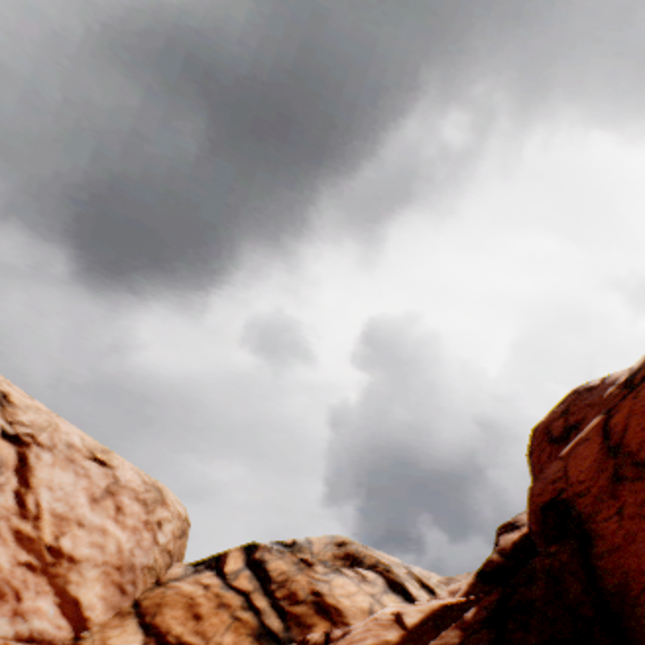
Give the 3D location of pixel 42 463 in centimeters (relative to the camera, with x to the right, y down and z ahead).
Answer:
(-1621, 819, 3452)

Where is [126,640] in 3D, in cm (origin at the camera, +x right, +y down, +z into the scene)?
(-1023, 1657, 3086)

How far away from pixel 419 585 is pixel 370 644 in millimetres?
30221

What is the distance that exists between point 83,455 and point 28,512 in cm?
528

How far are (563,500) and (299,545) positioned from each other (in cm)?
3465

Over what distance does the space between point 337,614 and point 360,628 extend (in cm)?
2033

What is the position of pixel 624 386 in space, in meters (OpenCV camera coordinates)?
(7.31, 1.66, 15.98)

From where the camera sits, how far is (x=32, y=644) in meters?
29.4

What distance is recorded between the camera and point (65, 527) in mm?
33448

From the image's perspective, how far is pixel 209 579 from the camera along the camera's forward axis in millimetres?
36350

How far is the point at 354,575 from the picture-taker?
37.6 meters

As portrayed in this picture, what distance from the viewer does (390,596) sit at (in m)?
36.6

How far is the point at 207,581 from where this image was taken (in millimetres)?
36122

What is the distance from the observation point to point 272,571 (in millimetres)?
36470

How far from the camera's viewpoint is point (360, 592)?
1390 inches

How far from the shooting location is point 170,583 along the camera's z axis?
35817 millimetres
